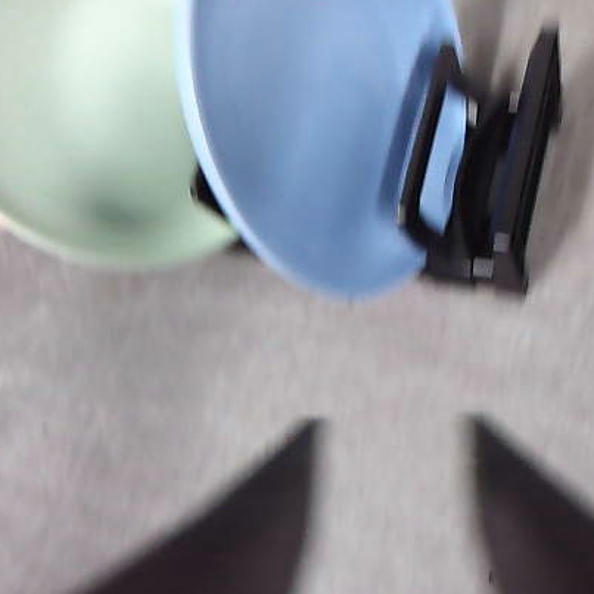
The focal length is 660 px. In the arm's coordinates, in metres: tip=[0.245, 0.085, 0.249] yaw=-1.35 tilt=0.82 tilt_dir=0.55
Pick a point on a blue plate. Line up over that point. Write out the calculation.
Blue plate: pixel (311, 103)
Going straight down, the gripper lands at: (538, 512)
Offset right in the image ≈ -0.077 m
Offset up in the image ≈ 0.172 m
Image right, in the arm's axes = (cos(yaw), sin(yaw)) = (cos(-1.35), sin(-1.35)) = (0.219, -0.976)
Image up, in the arm's axes = (-sin(yaw), cos(yaw)) = (0.976, 0.219)
Move = offset right · image right + offset up · image up = -0.077 · (0.219, -0.976) + 0.172 · (0.976, 0.219) = (0.151, 0.113) m
Goal = tip + move = (0.245, 0.085) + (0.151, 0.113) = (0.396, 0.198) m
Length of the move = √(0.151² + 0.113²) = 0.189 m
Lined up before moving (within 0.02 m)? 0.189 ≥ 0.02, so no
